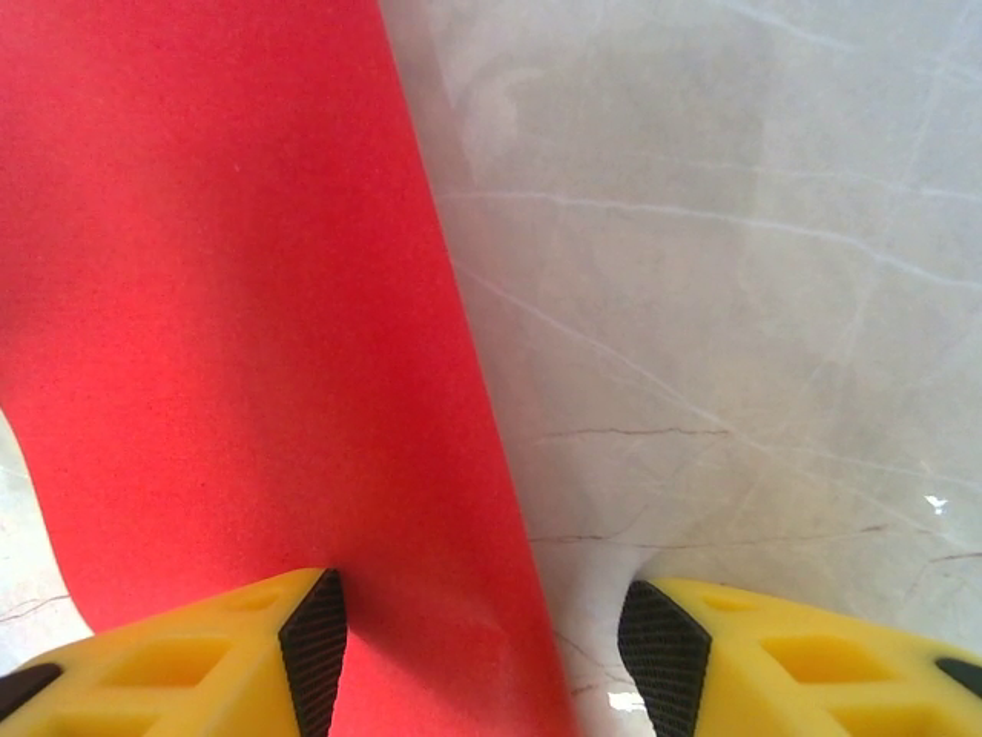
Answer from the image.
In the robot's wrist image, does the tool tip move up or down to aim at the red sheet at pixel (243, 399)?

up

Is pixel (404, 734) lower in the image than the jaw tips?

yes

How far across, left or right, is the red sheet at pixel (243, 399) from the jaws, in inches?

left 1.5 inches

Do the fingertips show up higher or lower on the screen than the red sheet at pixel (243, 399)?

lower

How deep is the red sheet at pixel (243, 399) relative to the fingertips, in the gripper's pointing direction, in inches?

approx. 0.4 inches

